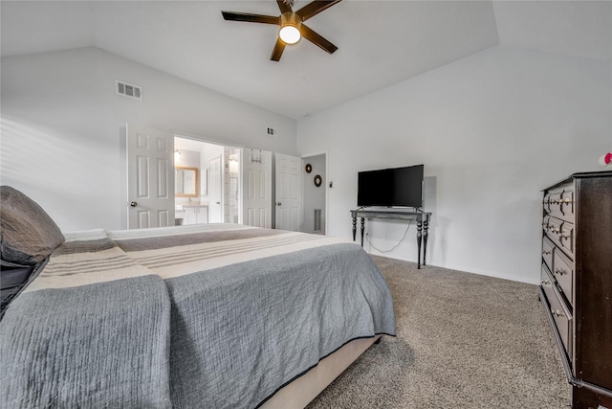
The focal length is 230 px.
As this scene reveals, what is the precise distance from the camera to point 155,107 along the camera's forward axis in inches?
134

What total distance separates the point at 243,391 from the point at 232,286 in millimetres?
324

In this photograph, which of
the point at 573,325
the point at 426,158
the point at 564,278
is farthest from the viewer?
the point at 426,158

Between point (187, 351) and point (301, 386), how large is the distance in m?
0.61

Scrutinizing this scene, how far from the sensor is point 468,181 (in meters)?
3.07

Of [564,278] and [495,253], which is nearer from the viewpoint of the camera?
[564,278]

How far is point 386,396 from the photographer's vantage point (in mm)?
1152

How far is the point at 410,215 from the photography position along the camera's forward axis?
10.5 ft

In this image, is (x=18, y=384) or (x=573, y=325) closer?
(x=18, y=384)

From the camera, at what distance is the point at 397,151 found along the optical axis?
3.78 m

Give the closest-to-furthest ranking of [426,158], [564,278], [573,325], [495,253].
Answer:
[573,325] → [564,278] → [495,253] → [426,158]

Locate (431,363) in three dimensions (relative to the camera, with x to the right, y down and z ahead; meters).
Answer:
(0.76, 0.97, 1.38)

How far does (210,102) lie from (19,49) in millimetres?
2105

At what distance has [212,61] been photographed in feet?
10.5

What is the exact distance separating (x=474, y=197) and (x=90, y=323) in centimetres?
374

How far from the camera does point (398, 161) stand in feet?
12.3

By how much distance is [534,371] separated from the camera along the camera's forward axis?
4.31ft

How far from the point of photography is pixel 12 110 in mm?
2480

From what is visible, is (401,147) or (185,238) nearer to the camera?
(185,238)

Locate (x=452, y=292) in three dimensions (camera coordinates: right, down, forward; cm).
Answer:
(155, 93, 239)

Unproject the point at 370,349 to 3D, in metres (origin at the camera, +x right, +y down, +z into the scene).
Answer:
(0.43, 0.96, 1.51)

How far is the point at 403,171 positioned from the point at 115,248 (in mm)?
3390

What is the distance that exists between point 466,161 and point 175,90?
14.6ft
